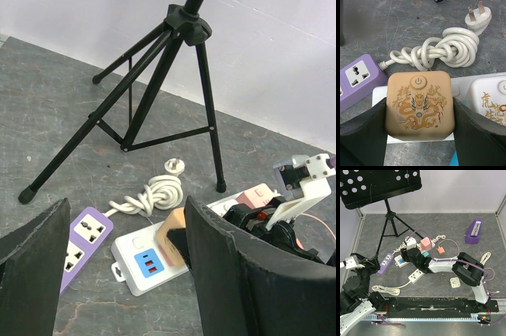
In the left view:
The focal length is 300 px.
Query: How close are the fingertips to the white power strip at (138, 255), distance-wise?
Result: About 28.1 centimeters
